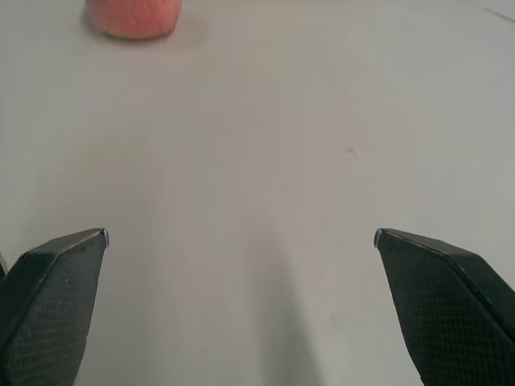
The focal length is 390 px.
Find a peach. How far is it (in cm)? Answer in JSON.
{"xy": [133, 8], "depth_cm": 23.5}
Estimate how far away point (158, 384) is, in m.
0.13
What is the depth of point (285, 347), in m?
0.14
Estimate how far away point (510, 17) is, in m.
0.32
